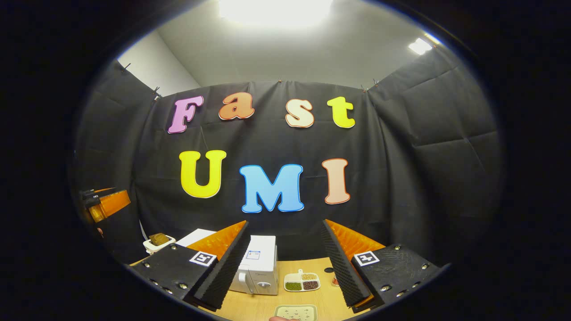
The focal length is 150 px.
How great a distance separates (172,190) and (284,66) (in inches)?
83.60

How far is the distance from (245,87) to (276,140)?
0.506 meters

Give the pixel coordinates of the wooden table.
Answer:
(254,307)

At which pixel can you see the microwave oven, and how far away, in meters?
(258, 269), 0.307 meters

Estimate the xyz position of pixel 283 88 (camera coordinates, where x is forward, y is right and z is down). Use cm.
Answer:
(86.3, -1.9, -58.6)

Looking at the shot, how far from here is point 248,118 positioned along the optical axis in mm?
787

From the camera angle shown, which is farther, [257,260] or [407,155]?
[407,155]

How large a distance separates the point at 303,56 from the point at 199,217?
2245 mm

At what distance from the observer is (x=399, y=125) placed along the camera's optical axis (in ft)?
1.961

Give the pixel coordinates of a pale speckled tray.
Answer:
(296, 312)

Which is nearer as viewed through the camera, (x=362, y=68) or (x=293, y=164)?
(x=293, y=164)

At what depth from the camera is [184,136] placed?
0.711 metres

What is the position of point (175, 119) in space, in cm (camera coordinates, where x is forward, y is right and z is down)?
(70.6, -76.1, -34.4)

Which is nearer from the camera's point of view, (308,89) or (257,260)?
(257,260)

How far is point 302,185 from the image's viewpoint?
0.768 meters

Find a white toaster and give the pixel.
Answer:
(157,243)

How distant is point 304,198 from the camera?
0.758 m

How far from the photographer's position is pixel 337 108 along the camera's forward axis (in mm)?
863

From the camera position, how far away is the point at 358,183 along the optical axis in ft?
2.603

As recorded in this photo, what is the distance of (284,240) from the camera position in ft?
2.323

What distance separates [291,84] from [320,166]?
68.3cm
